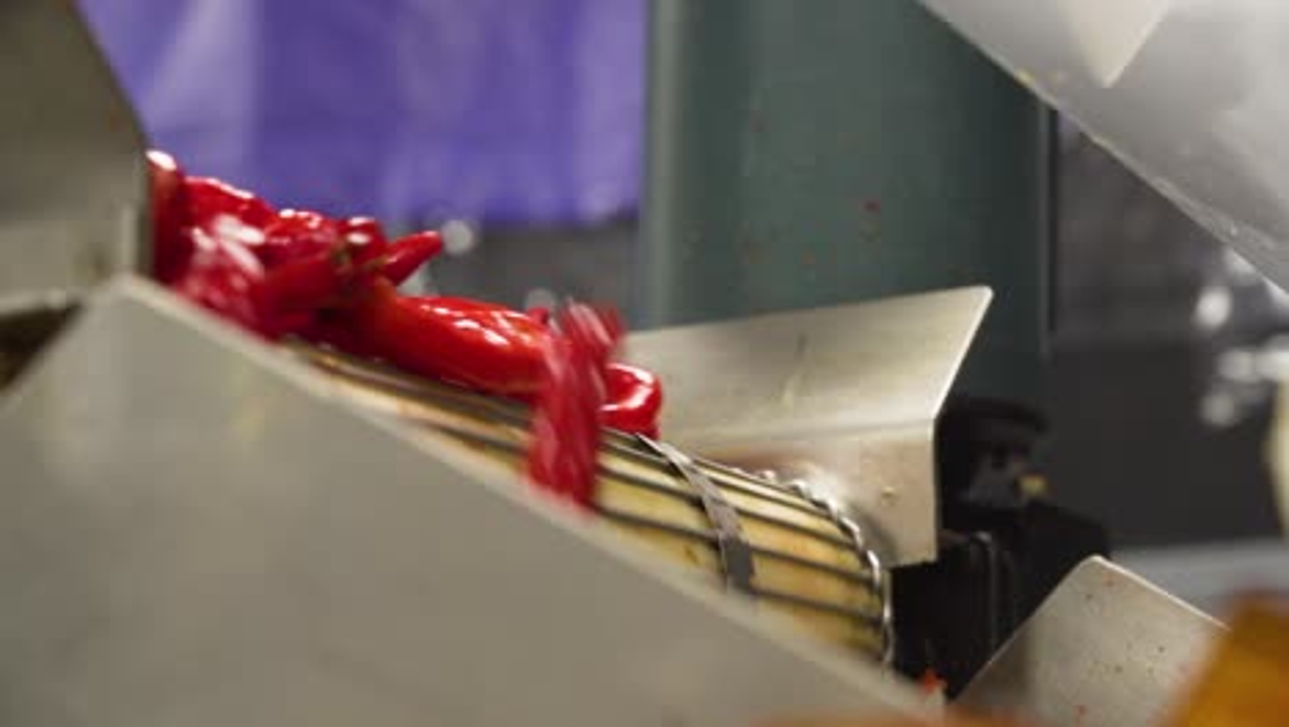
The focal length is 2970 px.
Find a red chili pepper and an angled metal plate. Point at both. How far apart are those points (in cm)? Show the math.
Red chili pepper: pixel (450, 340), depth ≈ 144.2 cm
Angled metal plate: pixel (827, 397), depth ≈ 174.1 cm
Gap in the image plane ≈ 20.4 cm
Depth gap = 174.1 - 144.2 = 29.9 cm
Straight-line distance = sqrt(gap in the image plane^2 + depth gap^2) = sqrt(20.4^2 + 29.9^2) = 36.2 cm
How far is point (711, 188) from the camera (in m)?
2.15
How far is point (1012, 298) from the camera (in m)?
2.12
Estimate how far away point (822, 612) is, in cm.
154.8
